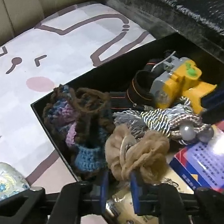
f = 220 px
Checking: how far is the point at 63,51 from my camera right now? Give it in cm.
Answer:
33.5 centimeters
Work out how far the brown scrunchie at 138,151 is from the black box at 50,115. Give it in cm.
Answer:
8.0 centimeters
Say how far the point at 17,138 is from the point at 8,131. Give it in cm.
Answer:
1.9 centimeters
